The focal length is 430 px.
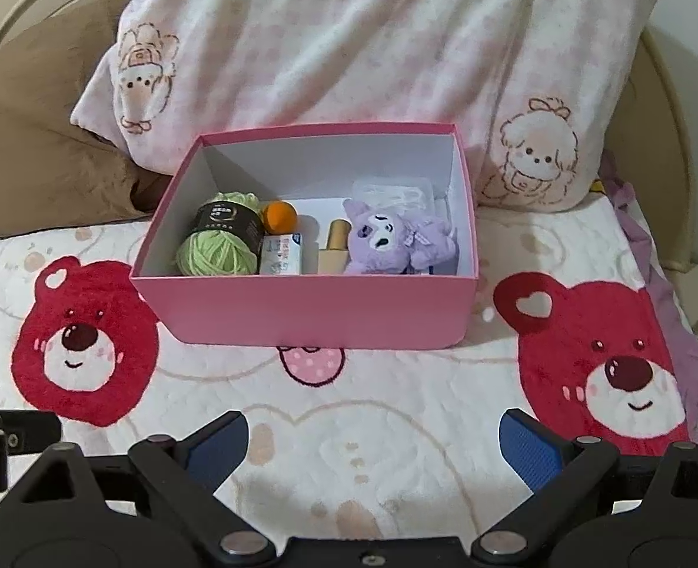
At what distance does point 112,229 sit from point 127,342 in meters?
0.193

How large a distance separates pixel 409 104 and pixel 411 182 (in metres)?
0.090

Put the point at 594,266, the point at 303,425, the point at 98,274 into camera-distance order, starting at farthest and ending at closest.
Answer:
1. the point at 98,274
2. the point at 594,266
3. the point at 303,425

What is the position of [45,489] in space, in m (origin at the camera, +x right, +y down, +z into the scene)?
(-0.063, 0.040, 0.066)

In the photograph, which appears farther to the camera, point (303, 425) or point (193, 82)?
point (193, 82)

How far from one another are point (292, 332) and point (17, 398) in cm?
33.7

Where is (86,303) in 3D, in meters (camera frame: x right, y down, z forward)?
(-0.315, 0.018, 0.457)

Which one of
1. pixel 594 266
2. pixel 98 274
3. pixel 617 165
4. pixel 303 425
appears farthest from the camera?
pixel 617 165

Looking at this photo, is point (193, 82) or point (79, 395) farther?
point (193, 82)

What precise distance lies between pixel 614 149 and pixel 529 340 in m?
0.395

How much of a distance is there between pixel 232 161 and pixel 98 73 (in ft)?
0.782

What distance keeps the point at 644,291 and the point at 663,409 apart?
0.138 meters

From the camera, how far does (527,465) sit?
0.347 feet

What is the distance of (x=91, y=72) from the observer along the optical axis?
46.7cm

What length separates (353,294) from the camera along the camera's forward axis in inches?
12.98

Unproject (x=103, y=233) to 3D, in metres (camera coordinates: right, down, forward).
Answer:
(-0.334, -0.074, 0.527)

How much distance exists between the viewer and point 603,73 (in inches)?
14.99

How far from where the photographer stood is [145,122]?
47.3cm

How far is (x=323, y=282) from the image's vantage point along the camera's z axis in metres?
0.319

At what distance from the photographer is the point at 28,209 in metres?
0.528

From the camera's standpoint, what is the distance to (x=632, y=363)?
343 millimetres

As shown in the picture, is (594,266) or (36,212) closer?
(594,266)

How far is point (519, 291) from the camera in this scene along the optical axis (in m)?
0.415
